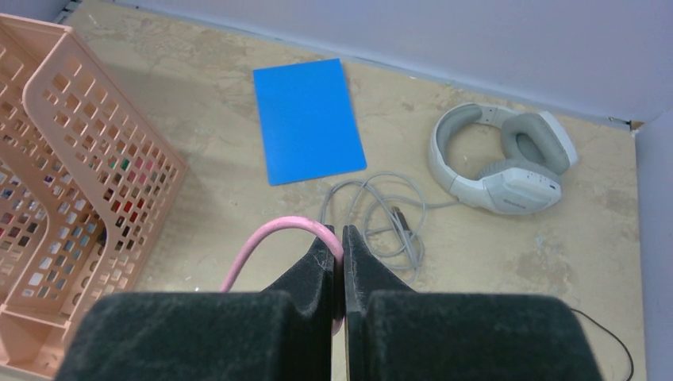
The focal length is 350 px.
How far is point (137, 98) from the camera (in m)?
0.611
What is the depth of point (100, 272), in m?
0.414
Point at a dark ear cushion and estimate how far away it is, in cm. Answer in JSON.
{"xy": [528, 139], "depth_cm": 52.7}
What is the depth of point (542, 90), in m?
0.621
